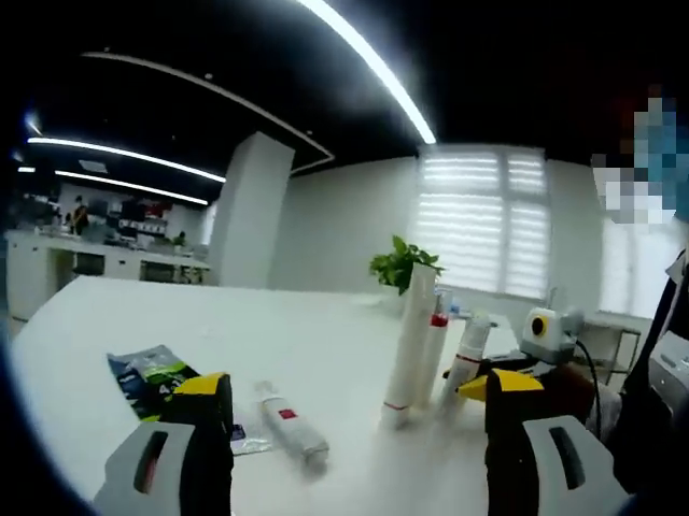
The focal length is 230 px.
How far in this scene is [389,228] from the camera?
9.297 feet

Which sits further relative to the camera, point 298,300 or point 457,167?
point 457,167

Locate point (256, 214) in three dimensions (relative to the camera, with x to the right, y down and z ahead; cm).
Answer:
(-125.5, -73.5, 265.2)

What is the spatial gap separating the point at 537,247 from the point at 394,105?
221.5 centimetres

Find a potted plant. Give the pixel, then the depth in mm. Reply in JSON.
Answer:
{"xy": [403, 263], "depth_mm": 1049}

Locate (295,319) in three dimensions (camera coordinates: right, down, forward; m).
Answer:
(-0.179, 0.143, 0.657)

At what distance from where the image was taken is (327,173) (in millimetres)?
3532

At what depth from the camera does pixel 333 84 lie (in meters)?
1.81

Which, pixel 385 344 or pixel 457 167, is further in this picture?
pixel 457 167

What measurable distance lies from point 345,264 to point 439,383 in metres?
2.81

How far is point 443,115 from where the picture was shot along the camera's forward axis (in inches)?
81.32

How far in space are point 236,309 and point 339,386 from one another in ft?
1.56

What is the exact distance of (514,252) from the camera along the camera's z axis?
6.530 ft

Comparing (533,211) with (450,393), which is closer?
(450,393)

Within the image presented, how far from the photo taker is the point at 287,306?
0.82 meters

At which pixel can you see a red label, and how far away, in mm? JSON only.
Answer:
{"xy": [287, 414], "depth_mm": 181}

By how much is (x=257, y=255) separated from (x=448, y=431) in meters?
2.91

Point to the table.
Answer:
[130,312]

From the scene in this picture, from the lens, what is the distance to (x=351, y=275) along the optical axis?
3055 millimetres

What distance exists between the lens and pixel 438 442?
0.19m
